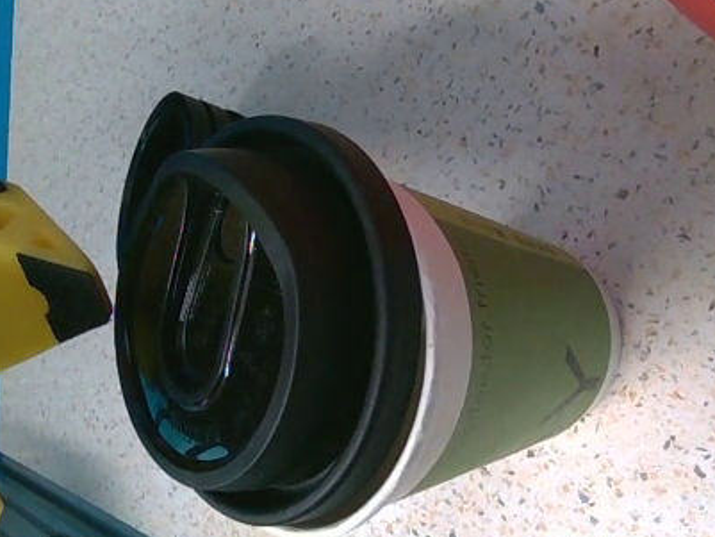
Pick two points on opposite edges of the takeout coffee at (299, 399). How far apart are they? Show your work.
Actual size ≈ 7.8 cm
Endpoints: (235, 520), (411, 190)
Size in pixels = √((411 − 235)² + (520 − 190)²) = 374 px
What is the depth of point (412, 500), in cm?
27.6
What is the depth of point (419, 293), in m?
0.129
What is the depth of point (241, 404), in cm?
14.0
